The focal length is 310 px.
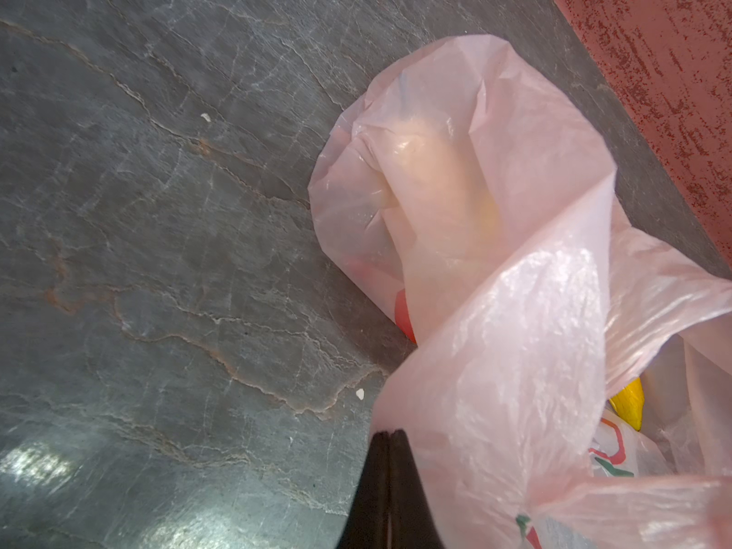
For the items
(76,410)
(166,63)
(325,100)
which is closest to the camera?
(76,410)

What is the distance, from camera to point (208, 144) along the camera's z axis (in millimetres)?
196

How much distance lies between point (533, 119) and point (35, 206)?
0.227m

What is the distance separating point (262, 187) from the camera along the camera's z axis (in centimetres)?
20.4

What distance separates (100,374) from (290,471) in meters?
0.106

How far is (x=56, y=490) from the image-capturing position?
0.145 meters

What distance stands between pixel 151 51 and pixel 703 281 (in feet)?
0.987

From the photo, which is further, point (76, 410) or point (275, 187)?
point (275, 187)

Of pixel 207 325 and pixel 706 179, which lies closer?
pixel 207 325

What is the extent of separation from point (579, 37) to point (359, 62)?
0.402 meters

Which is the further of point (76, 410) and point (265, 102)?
point (265, 102)

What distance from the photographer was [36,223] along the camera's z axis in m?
0.158

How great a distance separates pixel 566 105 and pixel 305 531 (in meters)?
0.237

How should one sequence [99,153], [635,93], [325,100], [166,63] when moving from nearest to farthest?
[99,153]
[166,63]
[325,100]
[635,93]

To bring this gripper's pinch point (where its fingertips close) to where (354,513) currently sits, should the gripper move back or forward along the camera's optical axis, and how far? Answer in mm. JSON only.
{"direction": "back", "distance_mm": 28}

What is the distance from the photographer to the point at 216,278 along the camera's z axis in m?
0.184

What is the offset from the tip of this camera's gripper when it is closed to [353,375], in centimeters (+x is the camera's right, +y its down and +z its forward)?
(-1.4, 1.2, 11.2)

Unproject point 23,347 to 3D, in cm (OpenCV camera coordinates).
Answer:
(-15.2, 3.0, 14.9)

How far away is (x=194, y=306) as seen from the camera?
7.00 inches

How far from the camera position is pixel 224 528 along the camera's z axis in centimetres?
16.5

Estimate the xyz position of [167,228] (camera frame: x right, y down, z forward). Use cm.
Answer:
(-10.9, -2.4, 18.0)

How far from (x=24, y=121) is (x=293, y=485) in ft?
0.730

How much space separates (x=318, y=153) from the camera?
0.736 ft

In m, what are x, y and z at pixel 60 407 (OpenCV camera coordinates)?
(-0.137, 0.056, 0.150)

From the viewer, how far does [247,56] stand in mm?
216

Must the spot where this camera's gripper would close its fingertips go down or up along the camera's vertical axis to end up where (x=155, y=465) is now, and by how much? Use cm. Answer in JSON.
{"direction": "down", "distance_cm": 3.7}

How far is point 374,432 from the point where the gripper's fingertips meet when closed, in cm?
0.7
